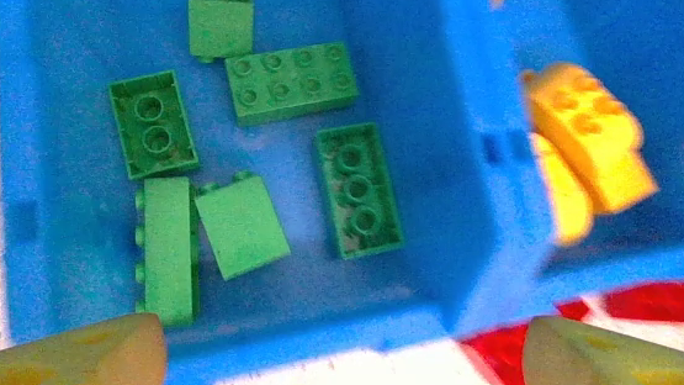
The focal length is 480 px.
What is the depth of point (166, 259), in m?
0.206
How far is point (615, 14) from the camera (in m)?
0.272
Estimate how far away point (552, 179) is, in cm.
24.3
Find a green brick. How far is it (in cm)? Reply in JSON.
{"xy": [291, 83], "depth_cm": 24.4}
